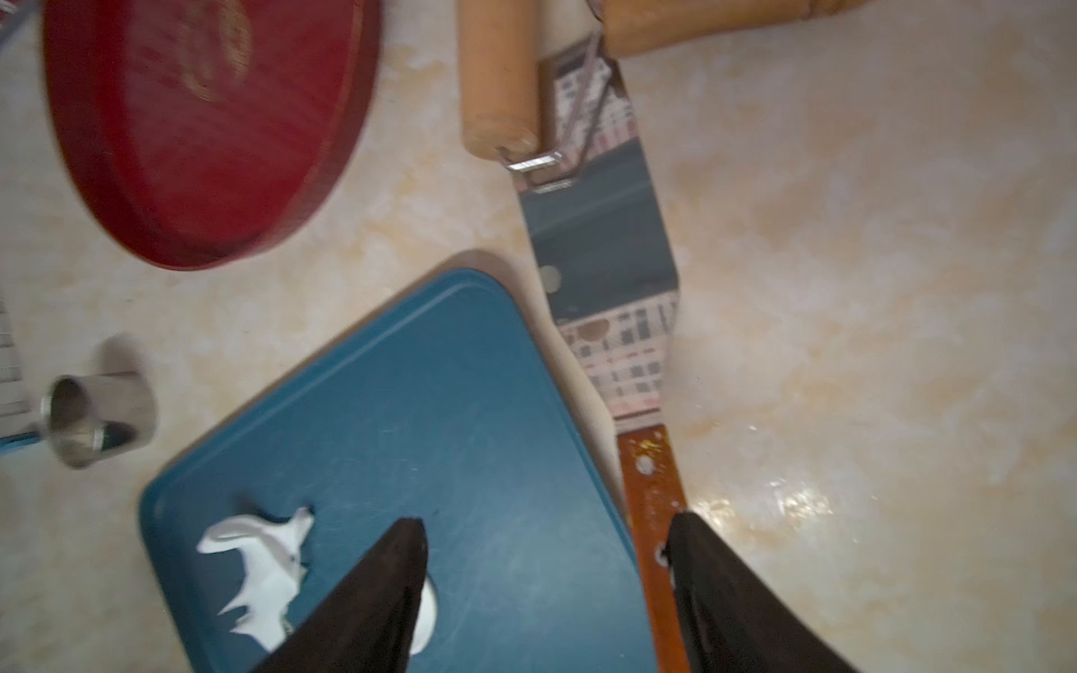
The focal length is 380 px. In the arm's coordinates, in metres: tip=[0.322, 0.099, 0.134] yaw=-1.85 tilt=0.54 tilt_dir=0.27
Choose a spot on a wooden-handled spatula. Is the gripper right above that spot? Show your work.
Wooden-handled spatula: at (647, 477)
Going straight down, the gripper lands at: (610, 427)
Error right in the image ~ 0.022 m
Error up in the image ~ -0.005 m
Image right, in the arm's axes = (cos(yaw), sin(yaw)) = (cos(-1.85), sin(-1.85)) = (-0.276, -0.961)
Image up, in the arm's axes = (-sin(yaw), cos(yaw)) = (0.961, -0.276)
Move = error right * image right + error up * image up = 0.022 * (-0.276, -0.961) + (-0.005) * (0.961, -0.276) = (-0.011, -0.020) m
Target = tip + move = (0.322, 0.099) + (-0.011, -0.020) = (0.311, 0.079) m
Distance to move = sqrt((-0.011)**2 + (-0.020)**2) = 0.023 m
Lined up (within 0.02 m)? 0.023 >= 0.02, so no
